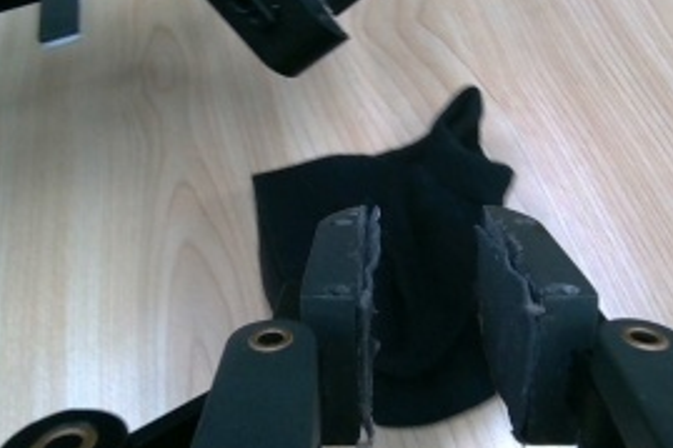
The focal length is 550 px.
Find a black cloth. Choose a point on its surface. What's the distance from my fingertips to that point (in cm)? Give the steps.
Where the fingertips would meet: at (424, 256), depth ≈ 11.2 cm
Black cloth: at (429, 181), depth ≈ 19.4 cm
Ahead = object depth - fingertip depth = 19.4 - 11.2 = 8.2 cm
Right of the fingertips ≈ 0.8 cm
Down from the fingertips ≈ -2.2 cm
Straight-line distance = √(ahead² + right² + down²) = √(8.2² + 0.8² + (-2.2)²) = 8.5 cm
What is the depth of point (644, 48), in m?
0.226
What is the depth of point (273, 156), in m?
0.218
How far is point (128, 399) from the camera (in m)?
0.177
